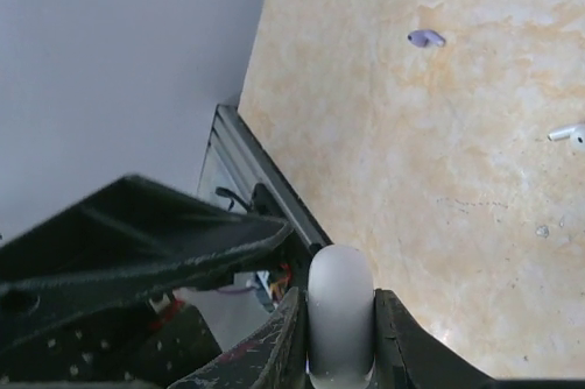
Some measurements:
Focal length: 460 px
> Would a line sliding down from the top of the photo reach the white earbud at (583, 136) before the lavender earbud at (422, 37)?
no
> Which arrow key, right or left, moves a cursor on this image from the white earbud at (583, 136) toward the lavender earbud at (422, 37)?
left
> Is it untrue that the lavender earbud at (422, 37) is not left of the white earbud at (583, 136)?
yes
